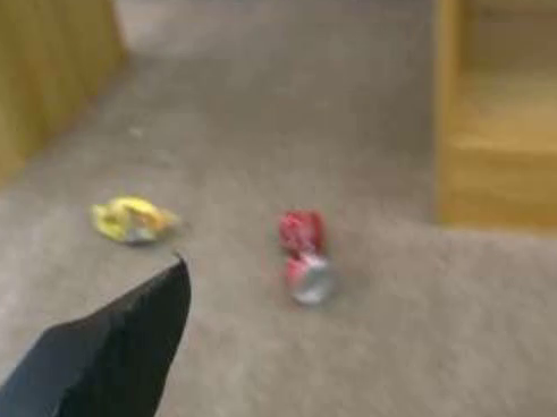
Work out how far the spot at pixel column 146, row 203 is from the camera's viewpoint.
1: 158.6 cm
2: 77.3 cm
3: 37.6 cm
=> 2
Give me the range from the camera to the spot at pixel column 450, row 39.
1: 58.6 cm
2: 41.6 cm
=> 1
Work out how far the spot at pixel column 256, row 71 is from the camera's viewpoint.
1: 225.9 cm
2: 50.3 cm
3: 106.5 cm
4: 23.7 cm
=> 3
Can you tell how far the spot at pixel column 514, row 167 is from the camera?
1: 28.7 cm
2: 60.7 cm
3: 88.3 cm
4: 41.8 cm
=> 2
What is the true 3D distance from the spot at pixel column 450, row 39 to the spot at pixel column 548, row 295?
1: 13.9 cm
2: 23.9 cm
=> 2
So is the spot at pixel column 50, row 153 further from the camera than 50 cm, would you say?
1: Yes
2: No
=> 1
